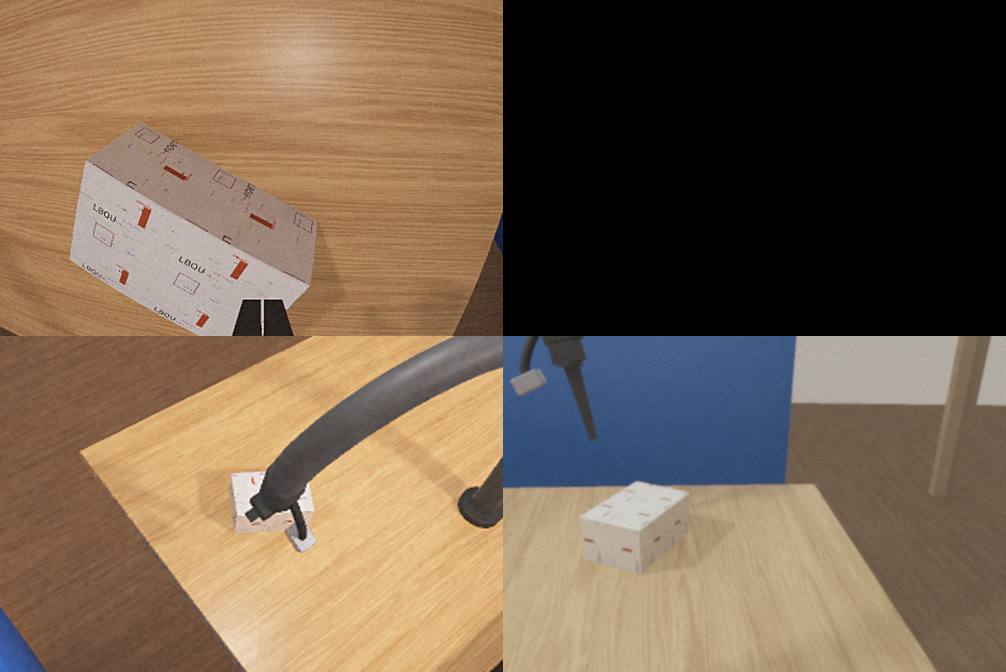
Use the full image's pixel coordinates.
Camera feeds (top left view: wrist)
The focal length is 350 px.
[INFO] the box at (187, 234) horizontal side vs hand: left
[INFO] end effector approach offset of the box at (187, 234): 8.7 cm
